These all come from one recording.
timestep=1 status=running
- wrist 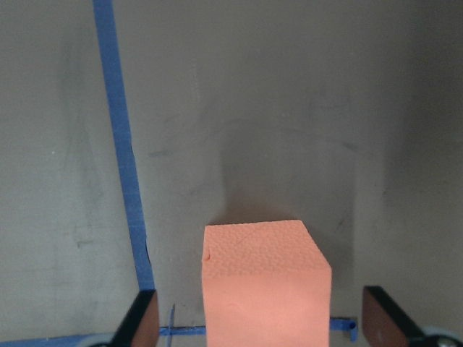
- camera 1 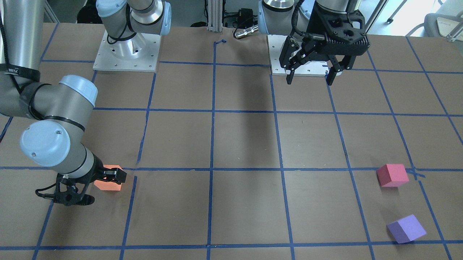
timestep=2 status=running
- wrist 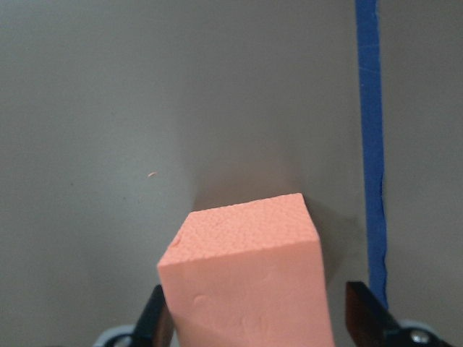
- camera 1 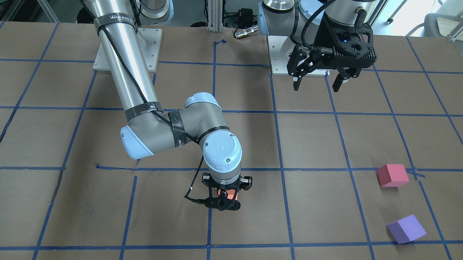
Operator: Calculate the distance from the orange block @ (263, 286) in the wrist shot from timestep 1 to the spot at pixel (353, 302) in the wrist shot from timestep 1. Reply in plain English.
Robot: I get 0.104 meters.
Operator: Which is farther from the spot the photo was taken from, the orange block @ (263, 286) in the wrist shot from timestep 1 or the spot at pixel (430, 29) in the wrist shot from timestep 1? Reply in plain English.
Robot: The spot at pixel (430, 29) in the wrist shot from timestep 1 sits farther back.
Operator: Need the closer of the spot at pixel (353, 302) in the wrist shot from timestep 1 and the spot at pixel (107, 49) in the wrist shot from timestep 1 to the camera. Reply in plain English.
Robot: Should be the spot at pixel (107, 49) in the wrist shot from timestep 1.
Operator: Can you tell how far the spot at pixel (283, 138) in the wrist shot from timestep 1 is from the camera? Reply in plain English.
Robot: It's 0.194 meters away.
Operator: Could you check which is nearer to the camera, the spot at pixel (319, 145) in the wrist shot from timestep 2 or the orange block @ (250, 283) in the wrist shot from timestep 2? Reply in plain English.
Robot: That would be the orange block @ (250, 283) in the wrist shot from timestep 2.
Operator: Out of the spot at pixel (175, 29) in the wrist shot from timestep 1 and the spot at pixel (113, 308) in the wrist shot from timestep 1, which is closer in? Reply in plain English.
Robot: The spot at pixel (175, 29) in the wrist shot from timestep 1, by the look of it.
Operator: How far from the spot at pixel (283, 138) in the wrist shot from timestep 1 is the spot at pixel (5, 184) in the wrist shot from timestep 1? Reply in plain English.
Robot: Around 0.164 meters, point to point.
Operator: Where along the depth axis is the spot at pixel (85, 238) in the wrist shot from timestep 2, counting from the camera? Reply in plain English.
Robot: 0.186 meters or so.
